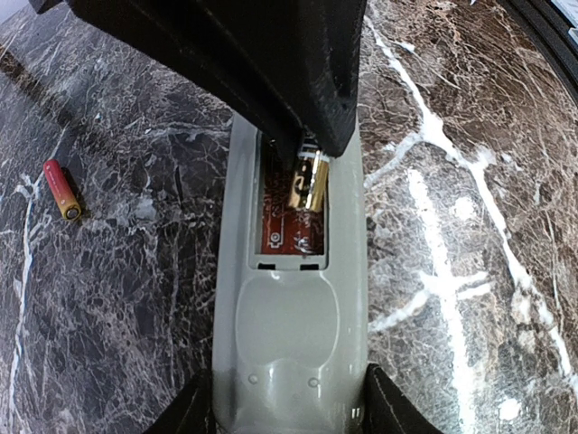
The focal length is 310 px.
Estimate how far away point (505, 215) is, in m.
0.11
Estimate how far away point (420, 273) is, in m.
0.10
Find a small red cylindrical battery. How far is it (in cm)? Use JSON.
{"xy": [69, 207], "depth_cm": 12.5}
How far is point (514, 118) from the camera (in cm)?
11.9
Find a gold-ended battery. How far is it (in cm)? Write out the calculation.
Location: (312, 167)
Edge pixels: (293, 173), (326, 179)
Apparent size = sqrt((326 - 293)^2 + (179 - 173)^2) = 34 px
True size ≈ 1.0 cm
Distance = focal length * true size / apparent size = 310 * 1.0 / 34 = 9.1 cm
